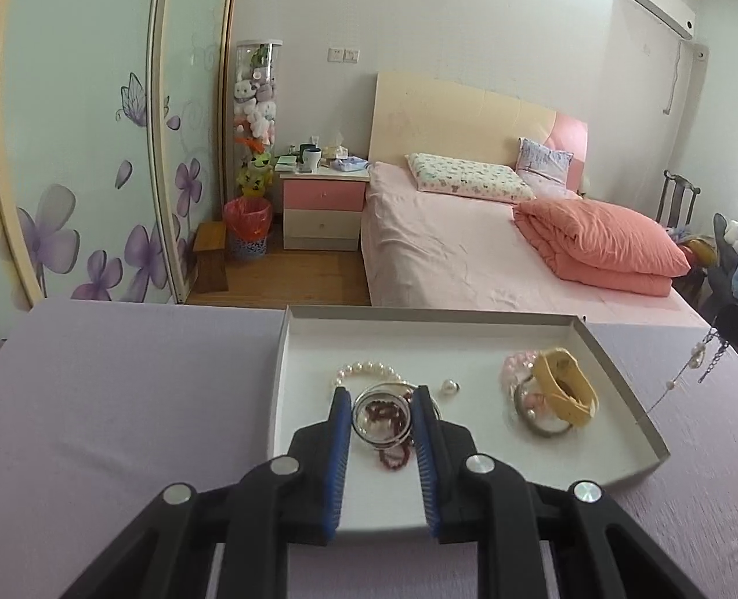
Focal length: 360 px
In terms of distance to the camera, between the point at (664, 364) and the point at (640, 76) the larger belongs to the point at (640, 76).
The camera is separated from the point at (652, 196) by 2.32 meters.
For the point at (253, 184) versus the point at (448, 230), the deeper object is the point at (253, 184).
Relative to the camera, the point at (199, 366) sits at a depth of 0.30 meters.
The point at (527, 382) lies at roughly 0.30 meters from the camera.
